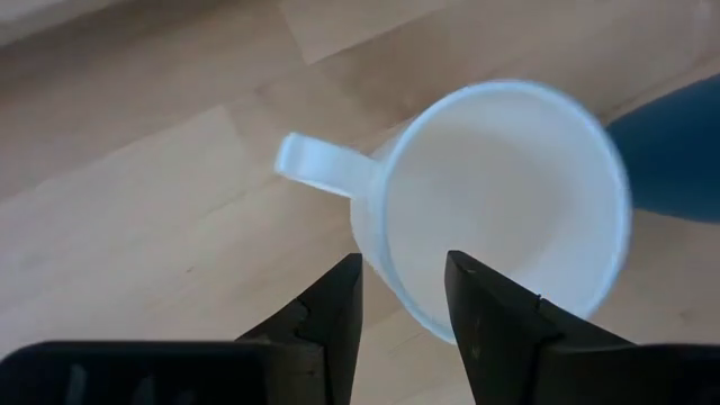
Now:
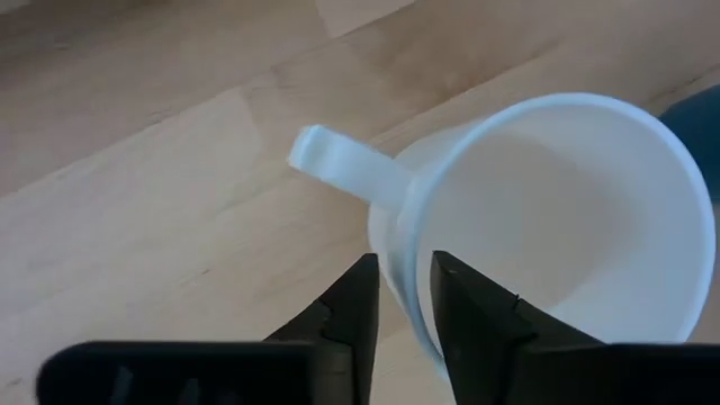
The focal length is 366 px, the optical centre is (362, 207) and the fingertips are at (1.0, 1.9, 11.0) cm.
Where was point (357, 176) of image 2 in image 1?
[330, 171]
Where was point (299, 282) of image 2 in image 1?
[282, 278]
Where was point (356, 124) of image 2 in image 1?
[328, 136]
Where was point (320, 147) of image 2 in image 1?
[297, 151]
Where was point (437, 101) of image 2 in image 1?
[400, 118]
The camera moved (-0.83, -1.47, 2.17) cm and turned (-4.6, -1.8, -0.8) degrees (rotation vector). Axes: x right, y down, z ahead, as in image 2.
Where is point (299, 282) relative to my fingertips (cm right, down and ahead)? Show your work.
Match in image 1: (282, 278)
Lens distortion: small
Without the rotation = (282, 278) rotated by (4.6, 1.8, 0.8) degrees = (294, 247)
Disparity in y = 247 - 282 = -35 px
Pixels from centre = 247 - 207 = 40 px
Depth = (focal length * move down - pixels from centre * move ahead) / disparity = (366 * (-1.47) - 40 * 2.17) / (-35) = (-538.02 - 86.8) / (-35) = -624.82 / (-35) = 17.9 cm
Right of the camera = (x - centre x) * depth / focal length = (299 - 362) * 17.9 / 366 = -3.1 cm
Down from the camera = (y - centre y) * depth / focal length = (282 - 207) * 17.9 / 366 = 3.7 cm
From the fingertips = (right, down, depth) - fingertips = (-3.1, 3.7, 17.9) - (1.0, 1.9, 11.0) = (-4.1, 1.8, 6.9) cm
Would closing now pinch that exact spot? no
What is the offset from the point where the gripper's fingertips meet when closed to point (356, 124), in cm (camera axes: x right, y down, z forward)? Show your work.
Match in image 1: (328, 136)
Lens distortion: small
Without the rotation = (328, 136) rotated by (4.6, 1.8, 0.8) degrees = (340, 105)
Disparity in y = 105 - 124 = -19 px
Pixels from centre = 105 - 207 = -102 px
Depth = (focal length * move down - pixels from centre * move ahead) / disparity = (366 * (-1.47) - (-102) * 2.17) / (-19) = (-538.02 - (-221.34)) / (-19) = -316.68 / (-19) = 16.7 cm
Right of the camera = (x - centre x) * depth / focal length = (356 - 362) * 16.7 / 366 = -0.3 cm
Down from the camera = (y - centre y) * depth / focal length = (124 - 207) * 16.7 / 366 = -3.8 cm
From the fingertips = (right, down, depth) - fingertips = (-0.3, -3.8, 16.7) - (1.0, 1.9, 11.0) = (-1.3, -5.7, 5.7) cm
Would closing now pinch that exact spot? no
